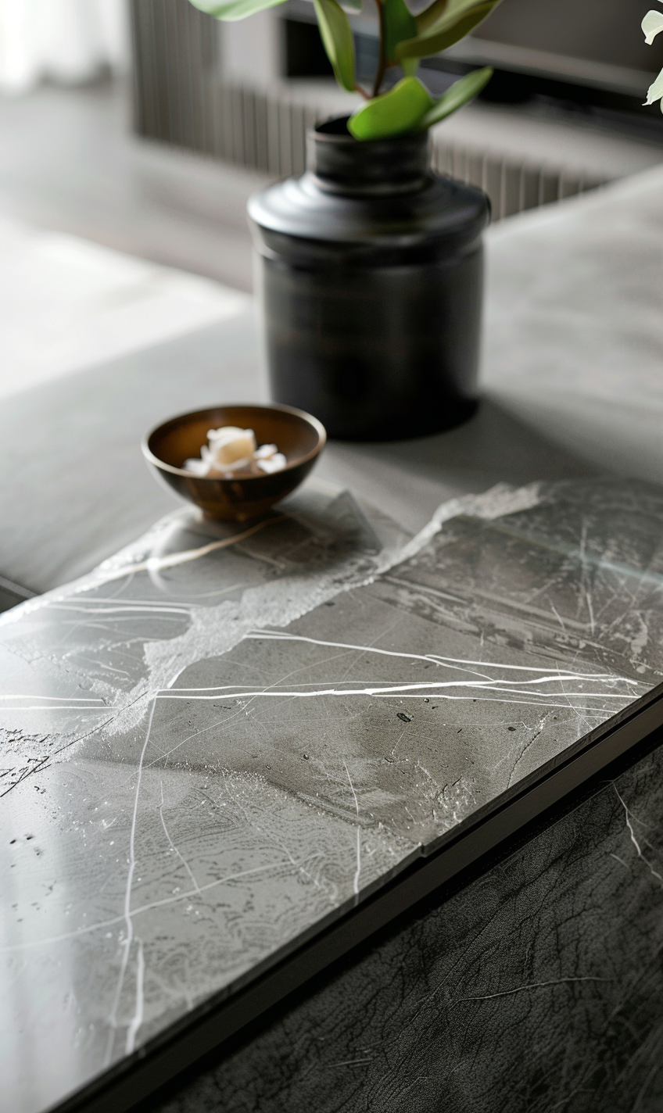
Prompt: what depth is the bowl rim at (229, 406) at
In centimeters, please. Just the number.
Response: 107.0

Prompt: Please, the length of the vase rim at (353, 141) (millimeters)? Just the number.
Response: 76

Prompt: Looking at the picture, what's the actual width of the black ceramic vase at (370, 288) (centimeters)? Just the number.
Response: 14.3

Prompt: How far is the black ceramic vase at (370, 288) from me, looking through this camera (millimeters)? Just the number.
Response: 1069

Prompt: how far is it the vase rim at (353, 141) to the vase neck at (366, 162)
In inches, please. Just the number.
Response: 0.6

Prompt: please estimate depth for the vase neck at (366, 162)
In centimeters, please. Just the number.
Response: 106.9

